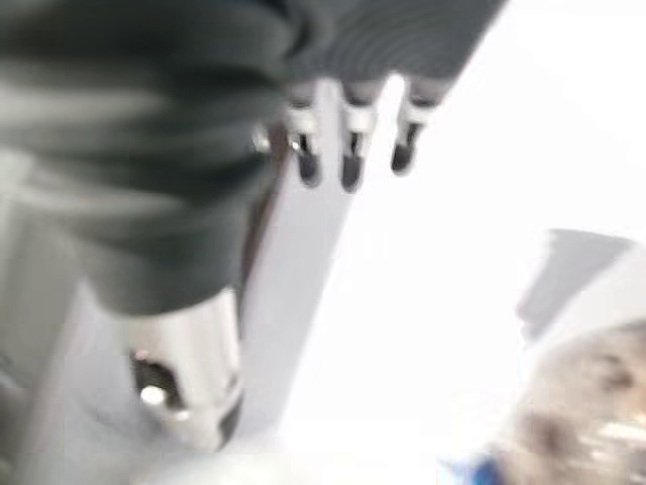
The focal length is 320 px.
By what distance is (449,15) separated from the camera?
71 mm

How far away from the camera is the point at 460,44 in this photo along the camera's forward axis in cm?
7.9

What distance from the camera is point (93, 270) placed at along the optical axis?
0.089 metres

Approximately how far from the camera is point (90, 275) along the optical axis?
0.091 m

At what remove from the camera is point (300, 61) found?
0.068m

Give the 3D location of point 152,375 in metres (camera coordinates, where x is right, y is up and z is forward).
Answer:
(-0.055, -0.042, 0.114)

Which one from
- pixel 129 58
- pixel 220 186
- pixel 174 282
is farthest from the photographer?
pixel 174 282

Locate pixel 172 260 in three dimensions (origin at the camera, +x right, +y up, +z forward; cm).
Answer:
(-3.4, -0.1, 8.1)

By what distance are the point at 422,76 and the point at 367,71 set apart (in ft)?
0.056

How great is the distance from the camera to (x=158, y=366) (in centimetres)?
11.3

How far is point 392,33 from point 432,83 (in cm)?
3.2

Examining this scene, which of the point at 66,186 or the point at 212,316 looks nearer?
the point at 66,186

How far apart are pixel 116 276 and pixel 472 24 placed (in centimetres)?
11.1

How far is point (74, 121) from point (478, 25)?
0.294 ft

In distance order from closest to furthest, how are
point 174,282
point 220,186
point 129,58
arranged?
point 129,58 → point 220,186 → point 174,282

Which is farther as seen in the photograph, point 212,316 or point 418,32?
point 212,316

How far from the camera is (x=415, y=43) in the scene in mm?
74

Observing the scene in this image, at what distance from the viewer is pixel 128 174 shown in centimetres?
6.2

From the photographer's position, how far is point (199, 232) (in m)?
0.074

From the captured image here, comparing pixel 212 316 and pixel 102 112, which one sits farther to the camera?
pixel 212 316

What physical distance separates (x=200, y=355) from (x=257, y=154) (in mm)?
77

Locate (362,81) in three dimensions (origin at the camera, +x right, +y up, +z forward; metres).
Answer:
(0.014, 0.045, 0.081)
